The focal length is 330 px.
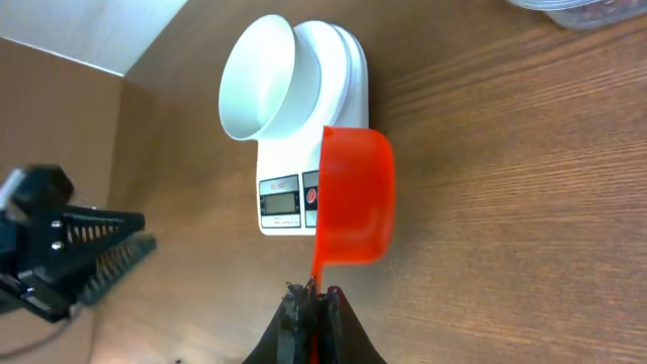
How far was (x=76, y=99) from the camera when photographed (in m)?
0.90

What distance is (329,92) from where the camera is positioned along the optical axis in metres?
0.30

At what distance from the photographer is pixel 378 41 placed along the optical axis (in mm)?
321

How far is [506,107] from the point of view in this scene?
231 millimetres

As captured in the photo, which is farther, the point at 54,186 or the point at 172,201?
the point at 172,201

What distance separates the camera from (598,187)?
7.49 inches

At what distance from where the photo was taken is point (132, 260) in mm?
309

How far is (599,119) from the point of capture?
194 millimetres

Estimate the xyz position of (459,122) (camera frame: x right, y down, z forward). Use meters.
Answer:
(0.107, -0.045, 0.253)

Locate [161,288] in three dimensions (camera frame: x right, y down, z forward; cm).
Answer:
(-28.7, 19.3, 58.8)

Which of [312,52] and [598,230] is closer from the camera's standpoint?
[598,230]

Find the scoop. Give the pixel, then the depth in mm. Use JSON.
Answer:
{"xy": [354, 197], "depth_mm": 109}

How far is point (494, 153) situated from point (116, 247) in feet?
1.07

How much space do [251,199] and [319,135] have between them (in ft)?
0.55

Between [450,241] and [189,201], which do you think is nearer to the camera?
[450,241]

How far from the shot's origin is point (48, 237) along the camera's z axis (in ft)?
0.82

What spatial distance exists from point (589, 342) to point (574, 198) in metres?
0.08

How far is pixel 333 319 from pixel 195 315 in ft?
1.62
